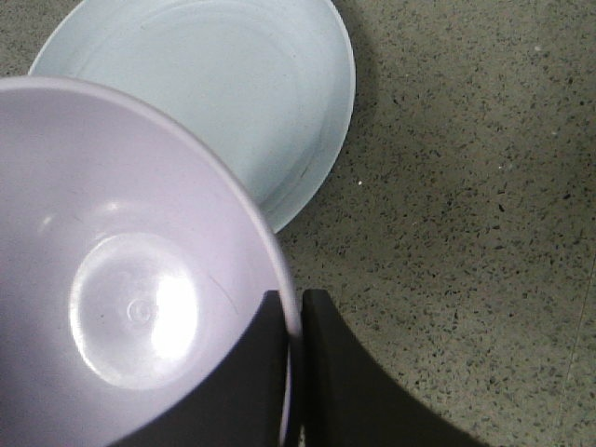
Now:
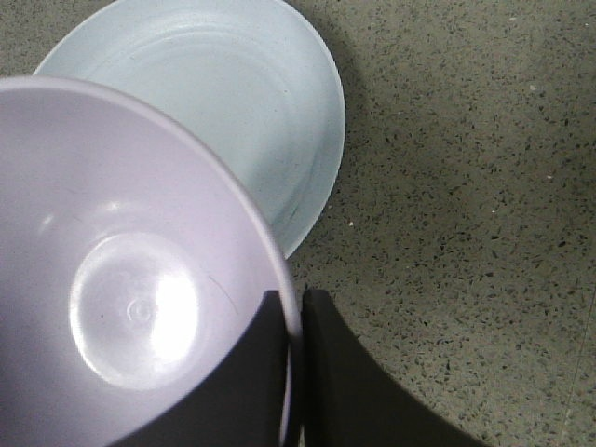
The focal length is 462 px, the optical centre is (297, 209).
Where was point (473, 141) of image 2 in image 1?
[479, 100]
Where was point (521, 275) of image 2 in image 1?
[527, 227]
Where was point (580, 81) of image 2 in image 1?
[583, 41]
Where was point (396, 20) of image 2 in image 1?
out of view
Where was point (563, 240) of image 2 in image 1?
[568, 193]
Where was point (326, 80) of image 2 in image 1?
[335, 42]
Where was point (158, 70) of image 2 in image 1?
[169, 37]
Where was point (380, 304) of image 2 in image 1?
[389, 258]
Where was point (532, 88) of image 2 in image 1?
[536, 48]
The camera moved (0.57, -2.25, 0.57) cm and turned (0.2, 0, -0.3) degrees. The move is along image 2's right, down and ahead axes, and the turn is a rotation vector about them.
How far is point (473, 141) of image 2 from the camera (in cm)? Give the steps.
Match in image 1: (479, 100)
Lens distortion: small
With the camera's turn undone = (479, 100) rotated by (-0.2, 0, 0.3) degrees = (479, 103)
Shift in y = 103 − 141 = -38 px
Pixels from centre = 103 − 209 = -106 px
Depth = (focal length × move down − pixels from centre × move ahead) / shift = (462 × (-2.25) − (-106) × 0.57) / (-38) = (-1039.5 − (-60.42)) / (-38) = -979.08 / (-38) = 25.8 cm
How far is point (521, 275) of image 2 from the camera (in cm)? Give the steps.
Match in image 1: (527, 227)
Lens distortion: small
With the camera's turn undone = (527, 227) rotated by (-0.2, 0, 0.3) degrees = (527, 230)
Shift in y = 230 − 275 = -45 px
Pixels from centre = 230 − 209 = 21 px
Depth = (focal length × move down − pixels from centre × move ahead) / shift = (462 × (-2.25) − 21 × 0.57) / (-45) = (-1039.5 − 11.97) / (-45) = -1051.47 / (-45) = 23.4 cm
